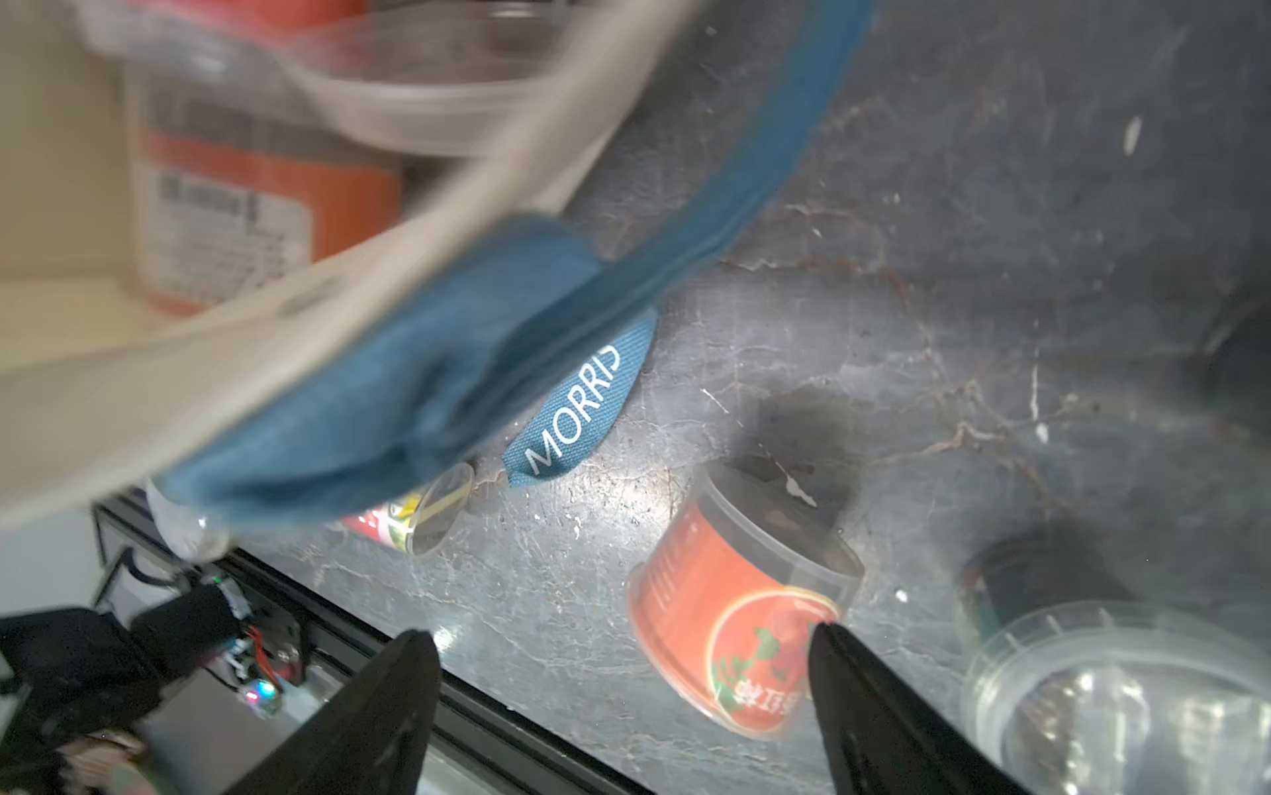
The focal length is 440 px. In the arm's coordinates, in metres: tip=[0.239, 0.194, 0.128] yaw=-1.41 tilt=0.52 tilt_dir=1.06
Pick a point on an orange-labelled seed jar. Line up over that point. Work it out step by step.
Orange-labelled seed jar: at (739, 605)
Spot straight below the gripper: (693, 539)
Error right in the image ≈ 0.017 m
Error up in the image ≈ -0.014 m
Image right, in the arm's axes = (cos(yaw), sin(yaw)) = (cos(-1.41), sin(-1.41)) = (0.160, -0.987)
Image up, in the arm's axes = (-sin(yaw), cos(yaw)) = (0.987, 0.160)
Move = error right × image right + error up × image up = 0.017 × (0.160, -0.987) + (-0.014) × (0.987, 0.160) = (-0.011, -0.019) m
Goal = tip + move = (0.239, 0.194) + (-0.011, -0.019) = (0.228, 0.175) m
Length of the move = √((-0.011)² + (-0.019)²) = 0.022 m
Lined up to begin with (within 0.02 m)? 0.022 ≥ 0.02, so no
